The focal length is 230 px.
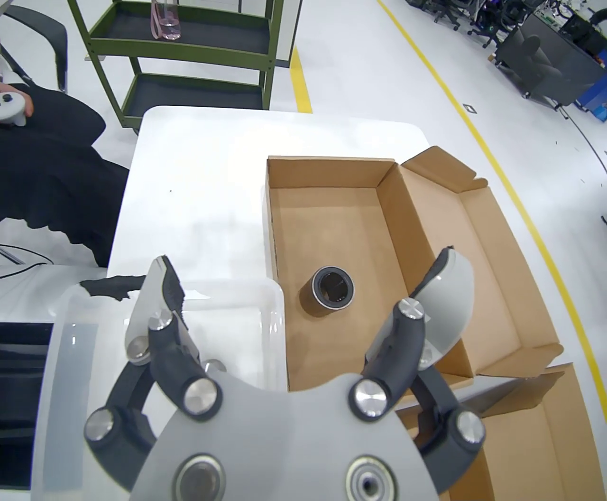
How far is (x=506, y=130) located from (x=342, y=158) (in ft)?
7.594

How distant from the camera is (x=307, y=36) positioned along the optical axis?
1782mm

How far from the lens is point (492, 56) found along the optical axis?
240.7 centimetres

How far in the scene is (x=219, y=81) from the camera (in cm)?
116.2

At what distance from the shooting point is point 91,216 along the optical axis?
378mm

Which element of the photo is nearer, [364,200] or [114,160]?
[364,200]

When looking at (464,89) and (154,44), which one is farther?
(464,89)

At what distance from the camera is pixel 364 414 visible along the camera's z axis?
5.2 cm

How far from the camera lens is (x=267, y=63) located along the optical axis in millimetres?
816

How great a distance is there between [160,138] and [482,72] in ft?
10.535

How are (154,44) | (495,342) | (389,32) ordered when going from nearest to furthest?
(495,342), (154,44), (389,32)

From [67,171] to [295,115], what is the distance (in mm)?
405

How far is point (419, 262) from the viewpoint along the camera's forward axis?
1.036 feet

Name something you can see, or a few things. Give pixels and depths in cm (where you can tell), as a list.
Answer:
- short black hollow metal cylinder [326, 296]
- clear plastic tray [227, 332]
- white bench [189, 165]: 37.8 cm
- open brown cardboard box [332, 213]: 37.5 cm

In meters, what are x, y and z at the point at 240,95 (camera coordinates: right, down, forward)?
(-0.289, -0.750, 1.153)

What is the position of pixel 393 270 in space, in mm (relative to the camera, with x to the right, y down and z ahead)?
(150, 47, 349)

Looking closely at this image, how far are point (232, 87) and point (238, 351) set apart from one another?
131.8 cm

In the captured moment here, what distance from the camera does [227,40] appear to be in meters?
0.846
